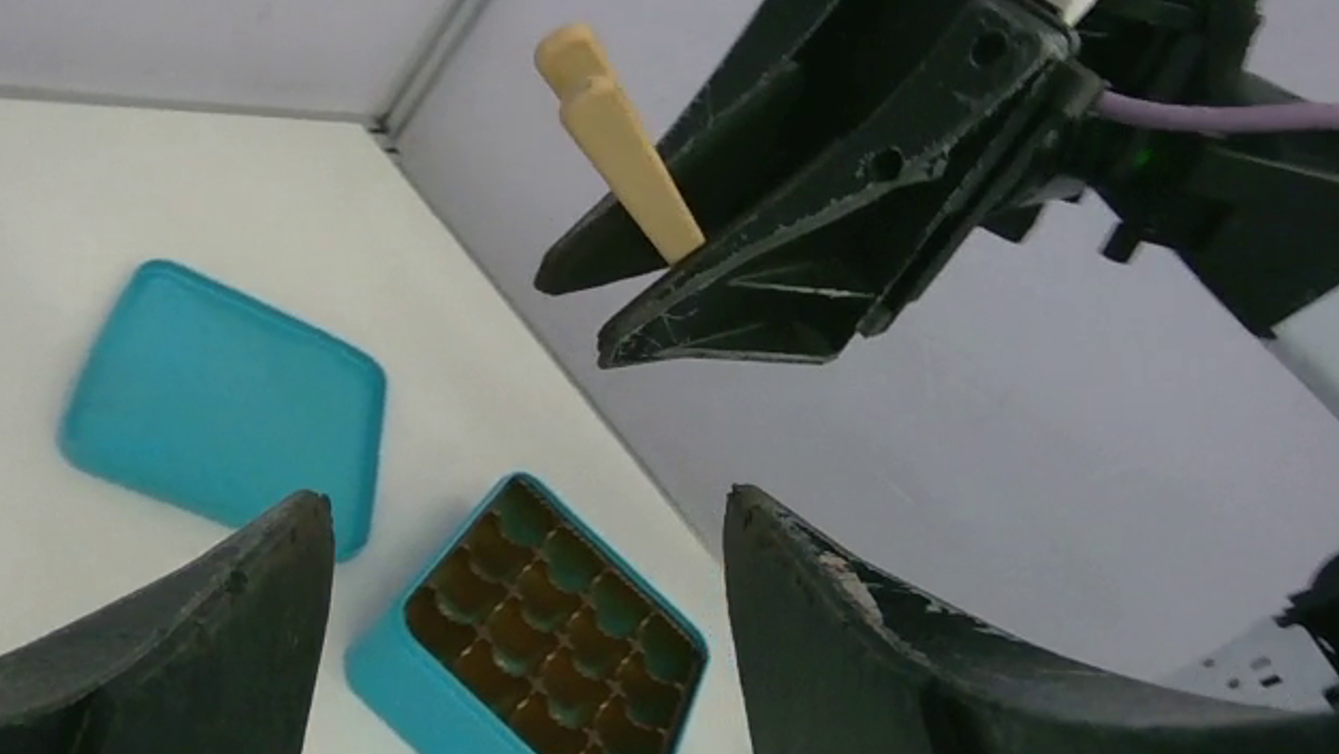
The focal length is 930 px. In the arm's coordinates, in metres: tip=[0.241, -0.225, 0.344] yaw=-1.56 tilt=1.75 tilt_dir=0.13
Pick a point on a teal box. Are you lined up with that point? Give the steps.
Teal box: pixel (526, 665)
Spot straight below the gripper: below the picture
Gap right in the picture ≈ 0.179 m
Gap up in the picture ≈ 0.199 m
Picture right, in the arm's axes = (cos(yaw), sin(yaw)) = (cos(-1.56), sin(-1.56)) = (0.011, -1.000)
Picture up, in the arm's axes = (-sin(yaw), cos(yaw)) = (1.000, 0.011)
Move = gap right × picture right + gap up × picture up = 0.179 × (0.011, -1.000) + 0.199 × (1.000, 0.011) = (0.201, -0.177) m
Goal = tip + move = (0.241, -0.225) + (0.201, -0.177) = (0.442, -0.402) m
Distance to move = √(0.201² + (-0.177)²) = 0.268 m
Lined up (within 0.02 m)? 0.268 ≥ 0.02, so no
